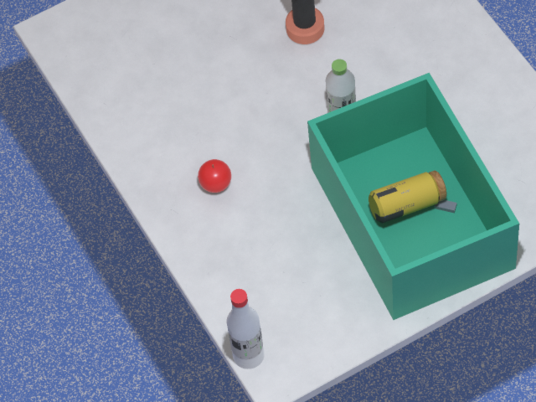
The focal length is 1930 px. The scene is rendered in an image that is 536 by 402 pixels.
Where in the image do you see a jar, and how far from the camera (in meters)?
[407,196], 3.710 meters

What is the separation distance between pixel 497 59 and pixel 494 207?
0.45 meters

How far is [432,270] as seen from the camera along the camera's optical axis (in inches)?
140.13

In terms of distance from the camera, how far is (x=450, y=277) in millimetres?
3615

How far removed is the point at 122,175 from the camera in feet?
12.70

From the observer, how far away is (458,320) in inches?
171.93

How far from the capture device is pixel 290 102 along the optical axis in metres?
3.94

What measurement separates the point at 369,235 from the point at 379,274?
0.09m

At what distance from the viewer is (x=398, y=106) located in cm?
377.5

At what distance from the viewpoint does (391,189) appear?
146.24 inches

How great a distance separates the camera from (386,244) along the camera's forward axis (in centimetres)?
374.2

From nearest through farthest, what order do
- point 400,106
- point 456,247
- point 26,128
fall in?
point 456,247
point 400,106
point 26,128

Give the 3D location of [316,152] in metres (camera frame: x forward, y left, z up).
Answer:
(3.732, -0.095, 0.095)

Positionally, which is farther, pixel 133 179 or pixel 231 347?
pixel 133 179

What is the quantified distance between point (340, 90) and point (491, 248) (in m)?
0.46

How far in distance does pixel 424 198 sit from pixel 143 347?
37.35 inches

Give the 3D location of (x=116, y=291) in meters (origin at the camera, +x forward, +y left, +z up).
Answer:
(4.467, 0.351, -0.211)

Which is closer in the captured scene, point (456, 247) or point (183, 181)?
point (456, 247)

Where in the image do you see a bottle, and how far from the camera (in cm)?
(340, 86), 379.4 cm
